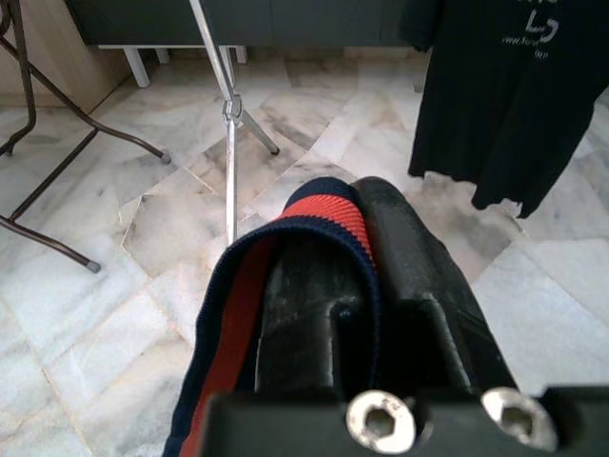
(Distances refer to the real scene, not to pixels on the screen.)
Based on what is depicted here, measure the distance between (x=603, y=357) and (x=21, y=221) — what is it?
5.077 ft

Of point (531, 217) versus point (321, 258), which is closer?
point (321, 258)

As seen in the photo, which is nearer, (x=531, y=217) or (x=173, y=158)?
(x=531, y=217)

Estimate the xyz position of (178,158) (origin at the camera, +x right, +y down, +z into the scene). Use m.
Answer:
(-0.432, -0.219, 1.324)

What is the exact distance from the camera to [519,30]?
0.625 m

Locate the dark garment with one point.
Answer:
[324, 226]

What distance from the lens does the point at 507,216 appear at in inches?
41.53

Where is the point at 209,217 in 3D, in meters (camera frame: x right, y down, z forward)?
(-0.272, -0.013, 1.115)

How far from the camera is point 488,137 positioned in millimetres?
821

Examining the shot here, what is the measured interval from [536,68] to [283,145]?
84.7 cm

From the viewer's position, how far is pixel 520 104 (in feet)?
2.307

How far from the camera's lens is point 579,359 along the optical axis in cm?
78.4

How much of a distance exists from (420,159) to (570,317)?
495mm

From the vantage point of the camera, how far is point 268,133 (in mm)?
1410

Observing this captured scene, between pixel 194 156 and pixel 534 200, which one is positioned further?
pixel 194 156

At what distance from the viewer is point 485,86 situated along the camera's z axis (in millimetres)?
722

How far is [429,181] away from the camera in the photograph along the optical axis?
117.4 cm

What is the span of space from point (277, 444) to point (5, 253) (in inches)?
52.69
